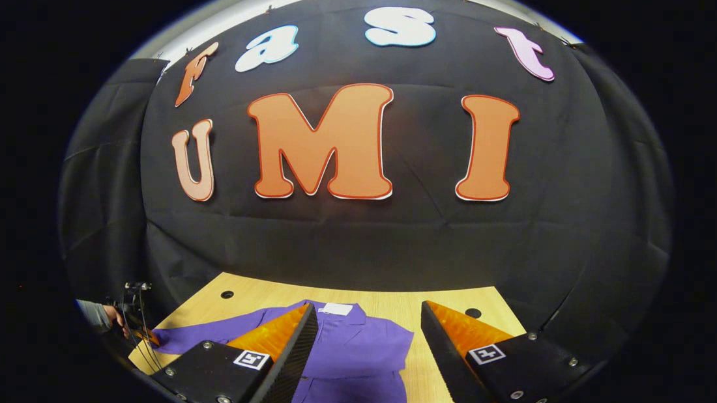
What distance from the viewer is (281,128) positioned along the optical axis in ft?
1.531

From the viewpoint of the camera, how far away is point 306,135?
46.4 centimetres

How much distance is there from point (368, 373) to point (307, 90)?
0.740 meters

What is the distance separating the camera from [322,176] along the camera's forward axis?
49.4 cm

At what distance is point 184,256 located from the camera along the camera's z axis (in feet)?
2.201

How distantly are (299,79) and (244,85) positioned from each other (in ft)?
0.593

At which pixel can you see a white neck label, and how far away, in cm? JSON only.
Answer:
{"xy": [336, 310], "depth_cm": 54.2}

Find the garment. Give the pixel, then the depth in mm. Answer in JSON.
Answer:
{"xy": [361, 364], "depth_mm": 327}

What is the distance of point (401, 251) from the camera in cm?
55.9

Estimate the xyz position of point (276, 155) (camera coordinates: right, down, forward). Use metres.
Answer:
(-0.208, -0.137, 0.493)

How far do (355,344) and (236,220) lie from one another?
0.538m

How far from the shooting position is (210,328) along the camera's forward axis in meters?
0.377

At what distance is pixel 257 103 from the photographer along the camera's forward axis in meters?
0.453

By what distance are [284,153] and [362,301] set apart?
1.810 feet

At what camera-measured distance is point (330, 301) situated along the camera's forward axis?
1.981 ft

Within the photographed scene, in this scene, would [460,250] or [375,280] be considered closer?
[460,250]

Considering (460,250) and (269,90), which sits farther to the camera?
(460,250)

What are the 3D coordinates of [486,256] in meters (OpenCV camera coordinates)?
(0.396, 0.185, 0.538)

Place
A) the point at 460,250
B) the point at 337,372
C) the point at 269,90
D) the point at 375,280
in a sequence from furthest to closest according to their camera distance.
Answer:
the point at 375,280
the point at 460,250
the point at 269,90
the point at 337,372
